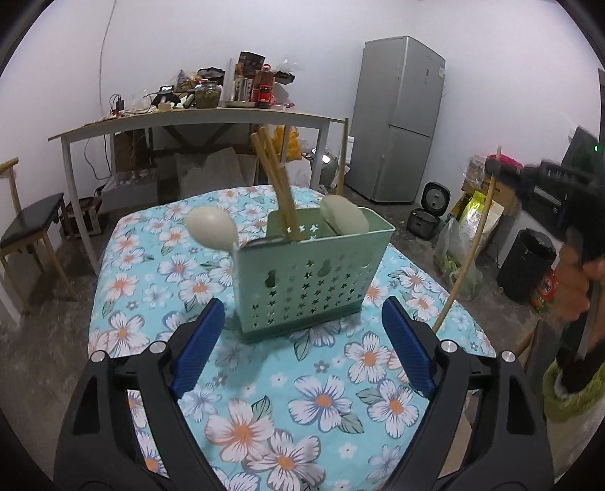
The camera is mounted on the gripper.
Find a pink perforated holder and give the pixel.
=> I can't see the pink perforated holder here.
Depth to the pale spoon at (212, 229), please.
=> 22.0 centimetres
Give a pixel on a utensil holder, and its distance along the optical axis in cm.
=> (314, 276), 24.2 centimetres
What depth would a depth sensor at the camera report for the spot at pixel (407, 166)?
=> 199.9 centimetres
Please report the distance between the lens and the spot at pixel (367, 172).
=> 206.9 centimetres
